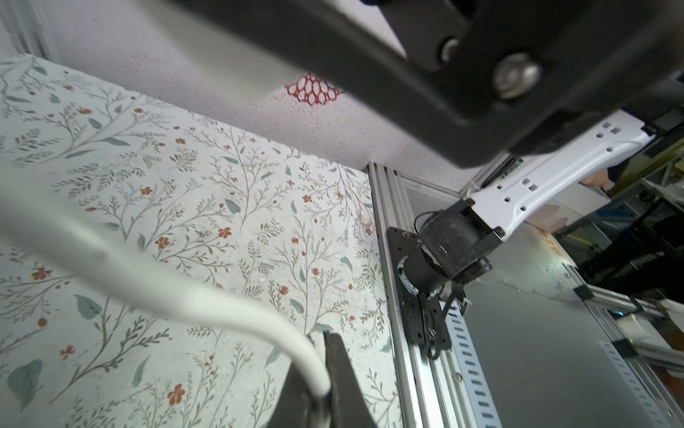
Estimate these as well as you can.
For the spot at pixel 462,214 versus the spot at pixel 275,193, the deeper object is the spot at pixel 275,193.
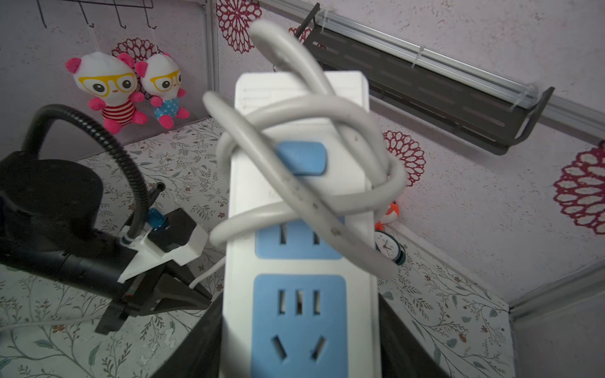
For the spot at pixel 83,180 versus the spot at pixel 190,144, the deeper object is the spot at pixel 190,144.
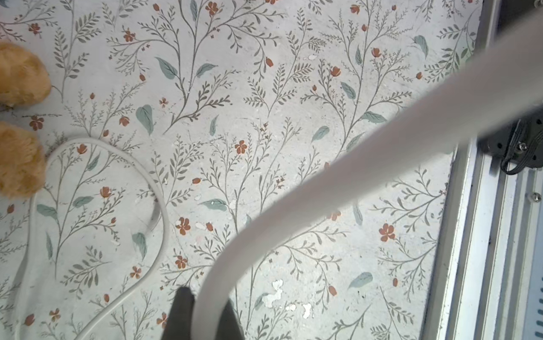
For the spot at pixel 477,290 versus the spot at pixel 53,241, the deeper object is the spot at pixel 477,290.
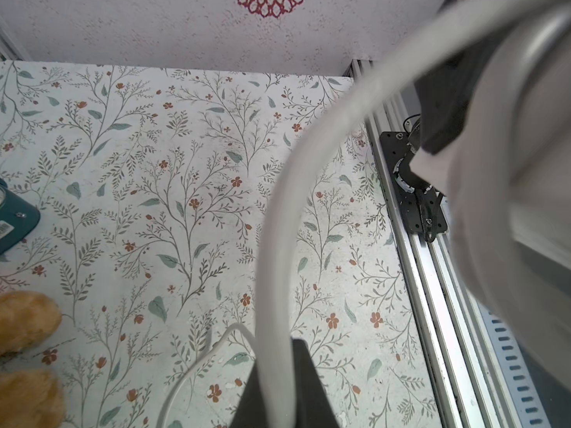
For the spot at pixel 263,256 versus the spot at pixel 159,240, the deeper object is the spot at pixel 159,240.
